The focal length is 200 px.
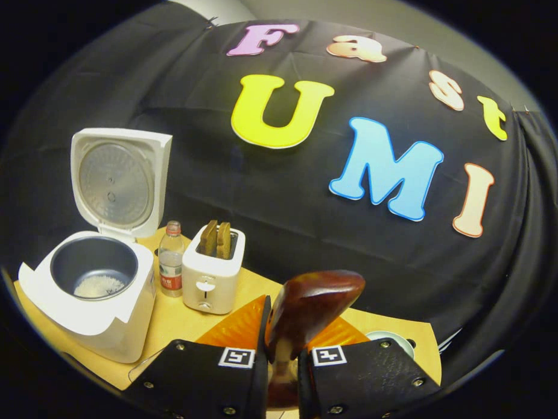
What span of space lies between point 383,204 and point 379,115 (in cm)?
32.7

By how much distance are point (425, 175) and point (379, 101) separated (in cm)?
30.9

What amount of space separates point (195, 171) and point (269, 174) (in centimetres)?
27.5

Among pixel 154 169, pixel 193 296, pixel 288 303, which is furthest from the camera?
pixel 193 296

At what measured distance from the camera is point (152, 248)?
0.539 m

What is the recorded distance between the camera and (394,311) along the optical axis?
0.555m

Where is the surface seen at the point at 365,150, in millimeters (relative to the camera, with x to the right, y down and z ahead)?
(263, -205, 527)

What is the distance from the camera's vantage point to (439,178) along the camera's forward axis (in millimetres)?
472

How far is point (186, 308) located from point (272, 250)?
36.2 cm

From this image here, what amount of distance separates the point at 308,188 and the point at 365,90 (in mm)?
433

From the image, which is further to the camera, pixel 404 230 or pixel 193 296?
pixel 404 230

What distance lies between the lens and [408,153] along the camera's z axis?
1.614 ft

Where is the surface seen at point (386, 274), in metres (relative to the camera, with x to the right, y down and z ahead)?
(0.367, 0.249, 0.558)

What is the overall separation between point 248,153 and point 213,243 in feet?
1.158

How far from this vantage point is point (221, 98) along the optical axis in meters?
0.566

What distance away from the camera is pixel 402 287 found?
542mm

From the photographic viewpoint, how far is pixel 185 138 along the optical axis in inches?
24.68

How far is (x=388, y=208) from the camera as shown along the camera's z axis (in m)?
0.539

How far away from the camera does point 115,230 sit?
0.296 metres

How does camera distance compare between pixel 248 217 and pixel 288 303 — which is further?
pixel 248 217

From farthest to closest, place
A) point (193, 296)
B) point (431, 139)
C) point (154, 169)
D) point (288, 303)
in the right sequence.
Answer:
point (431, 139)
point (193, 296)
point (154, 169)
point (288, 303)

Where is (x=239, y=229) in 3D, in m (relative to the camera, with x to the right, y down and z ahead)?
(-0.137, 0.076, 0.655)

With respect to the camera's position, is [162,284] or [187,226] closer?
[162,284]
